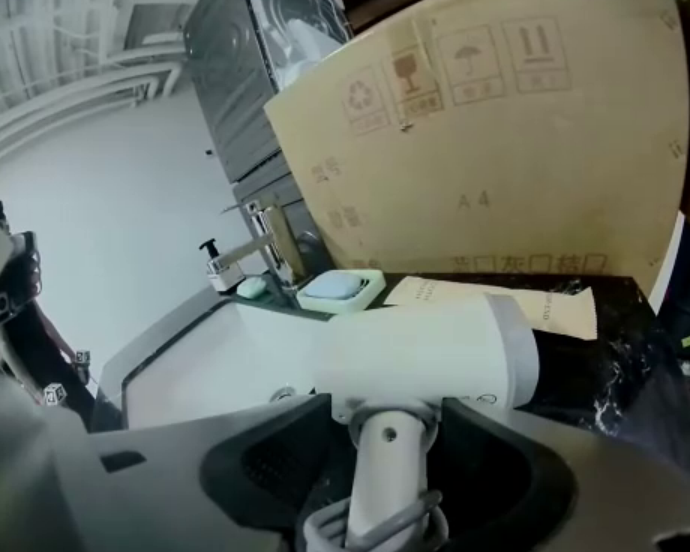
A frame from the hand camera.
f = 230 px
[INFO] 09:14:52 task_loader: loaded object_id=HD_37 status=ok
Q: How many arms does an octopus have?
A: An octopus has eight arms.
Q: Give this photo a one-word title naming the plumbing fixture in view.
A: Sink
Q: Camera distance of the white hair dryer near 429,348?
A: ~8.9 centimetres.
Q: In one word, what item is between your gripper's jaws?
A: Hairdryer
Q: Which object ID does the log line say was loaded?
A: The log line says the loaded object ID was HD_37.
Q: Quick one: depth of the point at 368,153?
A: ~26.5 centimetres.
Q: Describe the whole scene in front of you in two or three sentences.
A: A white hair dryer is at the gripper, in front of a white sink set in a dark countertop. A large brown cardboard box with printed symbols stands behind it, next to a tap, a pale green dish holding a light blue item, and a flat tan paper packet. Grey appliances stand in the background by a pale wall, and part of a person is visible at the left edge.
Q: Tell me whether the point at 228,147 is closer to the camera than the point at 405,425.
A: No.
